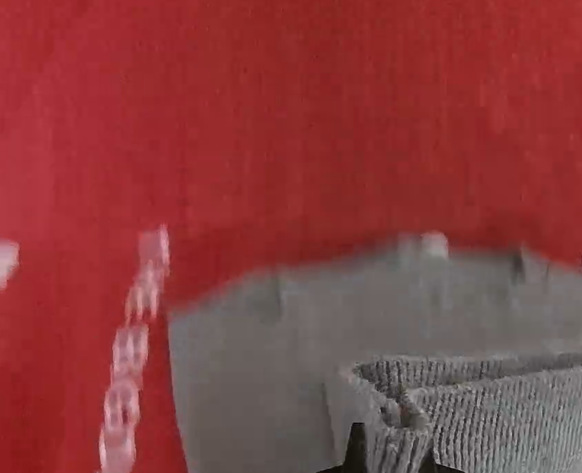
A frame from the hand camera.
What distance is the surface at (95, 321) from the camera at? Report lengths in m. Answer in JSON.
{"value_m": 0.341}
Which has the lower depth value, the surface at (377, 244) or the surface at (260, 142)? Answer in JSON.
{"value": "surface at (260, 142)"}
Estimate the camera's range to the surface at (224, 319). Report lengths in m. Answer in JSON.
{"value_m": 0.307}
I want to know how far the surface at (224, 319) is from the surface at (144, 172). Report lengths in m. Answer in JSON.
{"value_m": 0.127}
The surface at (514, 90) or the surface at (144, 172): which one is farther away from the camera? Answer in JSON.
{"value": "surface at (144, 172)"}
